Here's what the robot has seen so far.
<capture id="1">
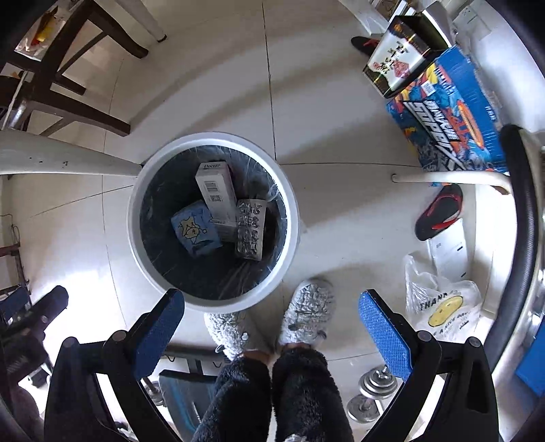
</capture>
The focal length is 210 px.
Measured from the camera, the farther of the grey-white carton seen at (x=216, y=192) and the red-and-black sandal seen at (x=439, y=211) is the red-and-black sandal.
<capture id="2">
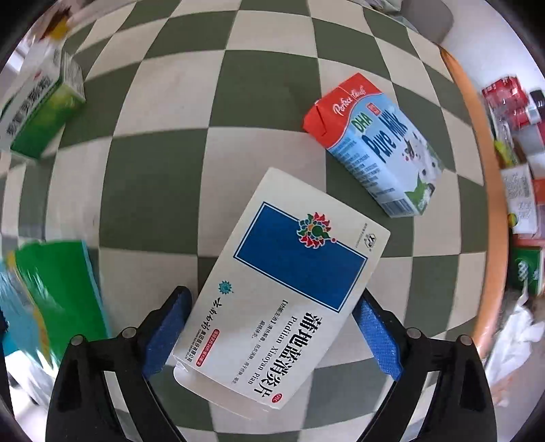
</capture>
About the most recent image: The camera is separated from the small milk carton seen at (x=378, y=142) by 10 cm.
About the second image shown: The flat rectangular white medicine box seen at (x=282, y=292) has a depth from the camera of 9 cm.
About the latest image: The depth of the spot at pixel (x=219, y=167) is 11 cm.
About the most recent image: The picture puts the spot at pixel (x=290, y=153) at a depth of 12 cm.
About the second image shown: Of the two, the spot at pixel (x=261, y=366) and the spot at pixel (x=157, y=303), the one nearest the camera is the spot at pixel (x=261, y=366).
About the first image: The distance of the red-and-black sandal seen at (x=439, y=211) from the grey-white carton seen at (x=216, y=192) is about 60 cm.
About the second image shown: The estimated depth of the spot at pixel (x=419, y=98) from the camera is 14 cm.
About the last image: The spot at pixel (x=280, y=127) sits 12 cm from the camera.
